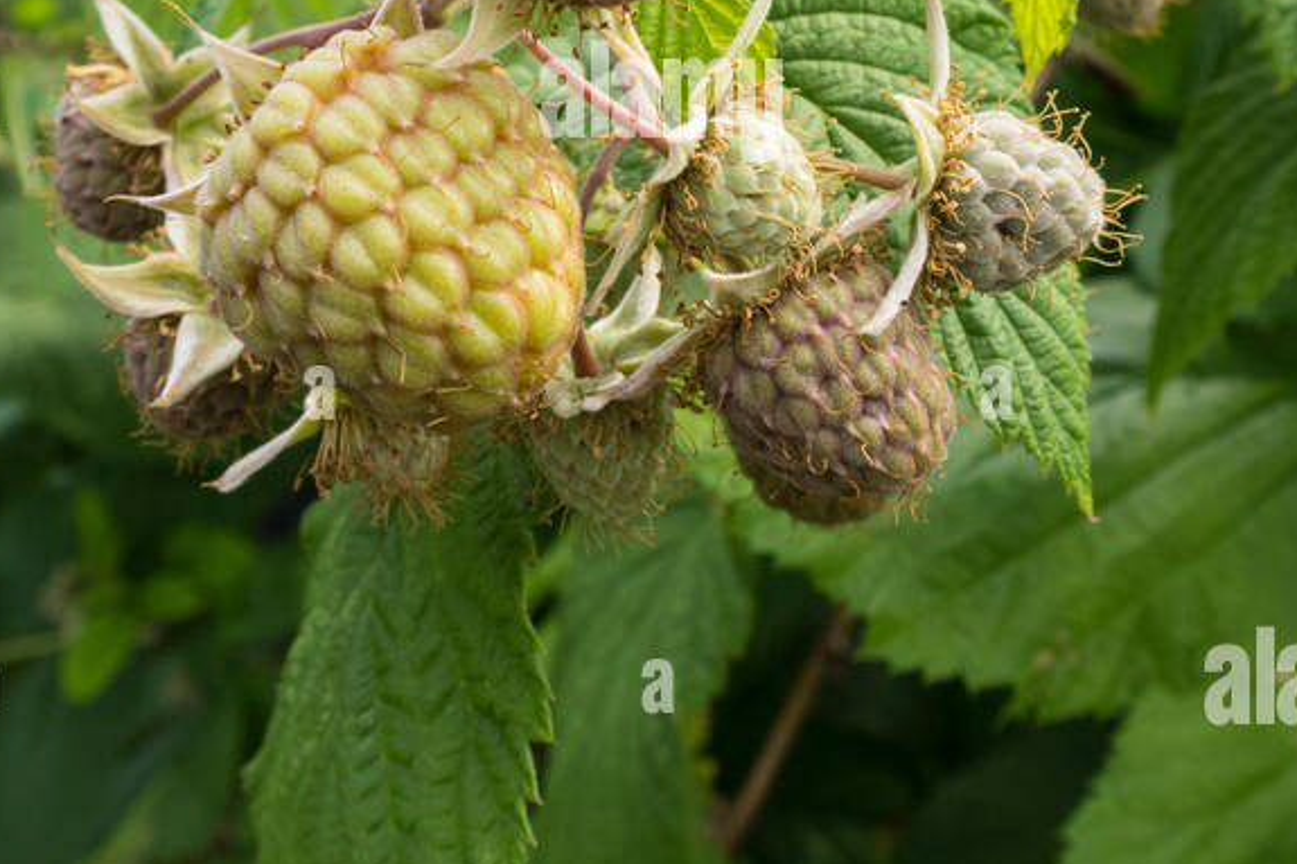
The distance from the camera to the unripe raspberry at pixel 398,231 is 93 millimetres.
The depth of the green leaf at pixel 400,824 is 113 millimetres.
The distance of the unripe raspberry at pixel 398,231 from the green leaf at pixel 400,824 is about 39 millimetres.
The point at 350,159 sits 95 millimetres from the camera.
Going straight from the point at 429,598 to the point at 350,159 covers 31 millimetres.
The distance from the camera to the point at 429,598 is 113 millimetres.
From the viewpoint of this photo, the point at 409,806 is 113 millimetres away.
